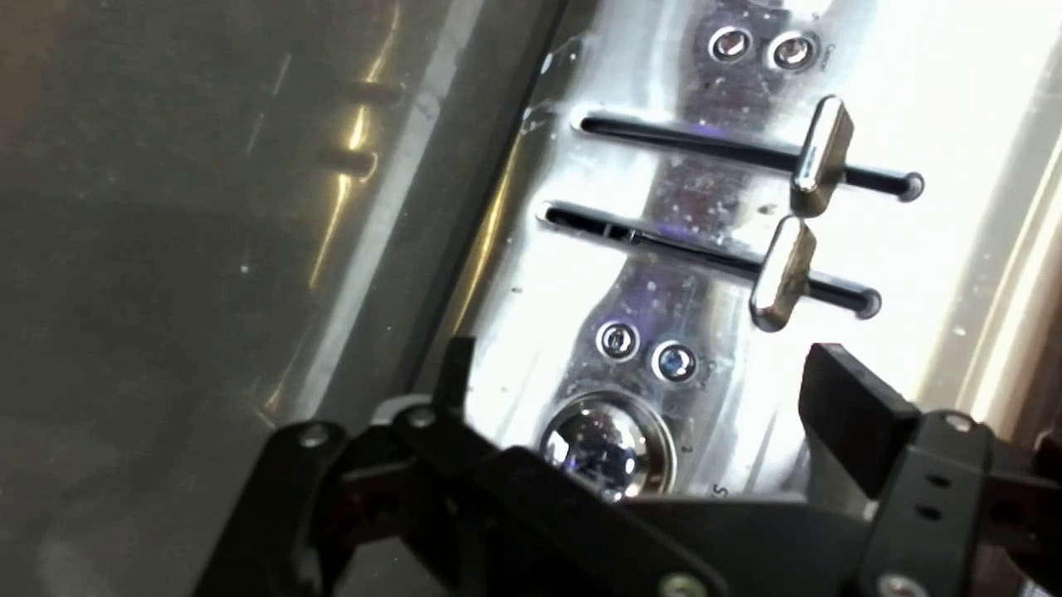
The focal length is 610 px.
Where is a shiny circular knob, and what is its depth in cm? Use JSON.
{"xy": [606, 442], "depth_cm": 17.7}
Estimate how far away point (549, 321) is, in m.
0.207
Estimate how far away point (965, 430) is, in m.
0.114
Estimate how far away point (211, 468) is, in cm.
19.8
